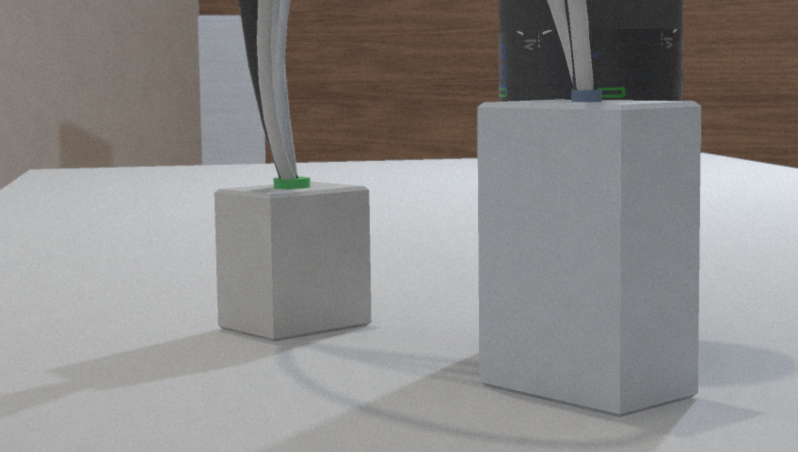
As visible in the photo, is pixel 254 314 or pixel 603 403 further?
pixel 254 314

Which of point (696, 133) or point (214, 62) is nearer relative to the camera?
point (696, 133)

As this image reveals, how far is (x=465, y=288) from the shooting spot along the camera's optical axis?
876mm

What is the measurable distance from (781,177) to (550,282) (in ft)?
3.789

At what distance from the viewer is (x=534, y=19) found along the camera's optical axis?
2.108ft

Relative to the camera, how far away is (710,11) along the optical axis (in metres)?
3.684

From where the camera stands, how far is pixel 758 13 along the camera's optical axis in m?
3.640

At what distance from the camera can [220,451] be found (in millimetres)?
514

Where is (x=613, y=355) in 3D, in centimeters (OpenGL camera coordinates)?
(8.5, -5.1, -55.2)

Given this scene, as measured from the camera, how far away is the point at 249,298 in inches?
28.62

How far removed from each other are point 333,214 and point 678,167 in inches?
8.86

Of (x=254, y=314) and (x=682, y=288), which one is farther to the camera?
(x=254, y=314)

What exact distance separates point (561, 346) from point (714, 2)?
3.260m

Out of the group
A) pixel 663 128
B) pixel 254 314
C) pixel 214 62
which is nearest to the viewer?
pixel 663 128

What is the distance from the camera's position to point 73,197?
153.1 cm

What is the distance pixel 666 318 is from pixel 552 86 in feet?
0.429

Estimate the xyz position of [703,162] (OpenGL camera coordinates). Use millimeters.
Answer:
(418, 87, -1917)

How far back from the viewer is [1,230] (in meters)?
1.228

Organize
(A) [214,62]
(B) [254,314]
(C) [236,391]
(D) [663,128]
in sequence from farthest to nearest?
(A) [214,62], (B) [254,314], (C) [236,391], (D) [663,128]

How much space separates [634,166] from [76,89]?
3258mm

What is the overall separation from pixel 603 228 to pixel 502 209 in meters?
0.056

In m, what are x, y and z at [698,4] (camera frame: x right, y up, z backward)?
(0.793, 0.586, -3.692)

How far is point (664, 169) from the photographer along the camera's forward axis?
0.559 metres
